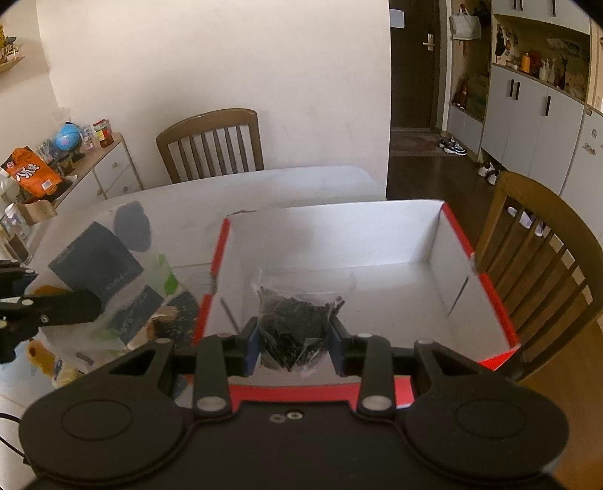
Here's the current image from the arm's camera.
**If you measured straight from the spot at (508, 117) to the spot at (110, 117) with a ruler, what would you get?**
That's roughly 2.385m.

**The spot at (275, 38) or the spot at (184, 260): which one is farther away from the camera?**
The more distant is the spot at (275, 38).

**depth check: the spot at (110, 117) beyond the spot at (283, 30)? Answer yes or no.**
yes

